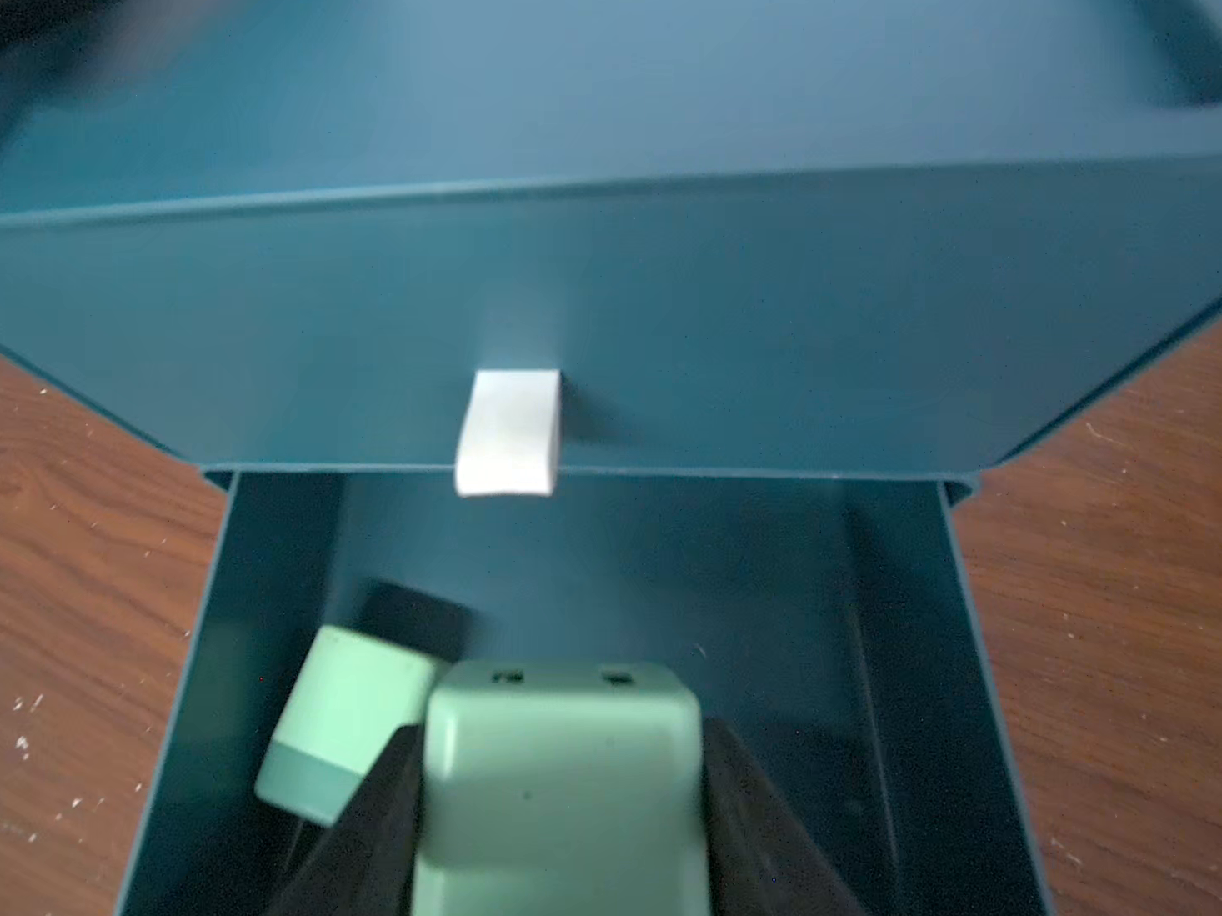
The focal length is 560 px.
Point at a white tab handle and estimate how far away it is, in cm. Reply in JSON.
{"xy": [508, 434], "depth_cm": 8.5}
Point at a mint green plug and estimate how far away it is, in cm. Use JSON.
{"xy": [559, 767], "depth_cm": 7.8}
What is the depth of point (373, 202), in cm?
6.6
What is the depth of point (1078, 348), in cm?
7.9
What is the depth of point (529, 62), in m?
0.08
